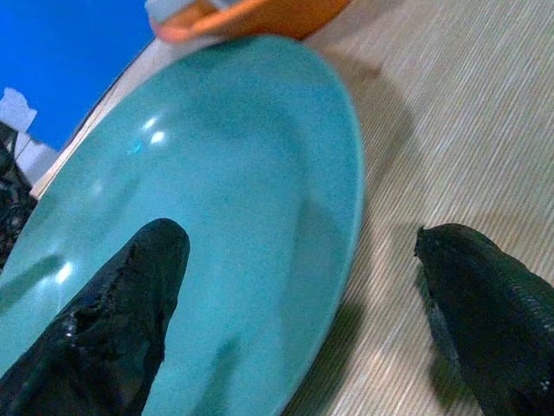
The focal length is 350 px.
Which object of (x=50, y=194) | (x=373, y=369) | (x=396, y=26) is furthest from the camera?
(x=50, y=194)

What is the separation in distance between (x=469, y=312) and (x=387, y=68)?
4.72 inches

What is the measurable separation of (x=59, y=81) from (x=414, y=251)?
386 mm

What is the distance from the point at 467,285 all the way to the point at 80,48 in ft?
1.333

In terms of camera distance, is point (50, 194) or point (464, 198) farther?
point (50, 194)

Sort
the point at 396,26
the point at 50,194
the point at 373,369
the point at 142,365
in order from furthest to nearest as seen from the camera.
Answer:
the point at 50,194 > the point at 396,26 > the point at 373,369 > the point at 142,365

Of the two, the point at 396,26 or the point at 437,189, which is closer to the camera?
the point at 437,189

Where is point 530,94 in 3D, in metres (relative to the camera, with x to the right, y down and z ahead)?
(0.087, -0.038, 0.122)

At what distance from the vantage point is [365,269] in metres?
0.118

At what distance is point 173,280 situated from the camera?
0.289 feet

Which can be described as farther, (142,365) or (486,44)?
(486,44)

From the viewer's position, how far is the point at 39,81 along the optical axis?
0.347m

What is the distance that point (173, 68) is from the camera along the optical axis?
214 millimetres

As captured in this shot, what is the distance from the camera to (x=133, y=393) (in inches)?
2.68

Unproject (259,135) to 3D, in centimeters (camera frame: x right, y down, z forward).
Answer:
(-0.9, -3.3, 16.7)

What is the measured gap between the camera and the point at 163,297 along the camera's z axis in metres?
0.081

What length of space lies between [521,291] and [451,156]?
7.0 cm

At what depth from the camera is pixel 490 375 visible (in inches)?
2.77

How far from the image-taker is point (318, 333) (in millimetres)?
98

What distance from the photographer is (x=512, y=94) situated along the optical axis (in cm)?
12.5

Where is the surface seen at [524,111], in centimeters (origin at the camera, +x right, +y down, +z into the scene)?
(8.4, -3.2, 12.0)

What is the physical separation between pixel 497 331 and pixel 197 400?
9.8 centimetres

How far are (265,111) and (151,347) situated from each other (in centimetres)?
12.1
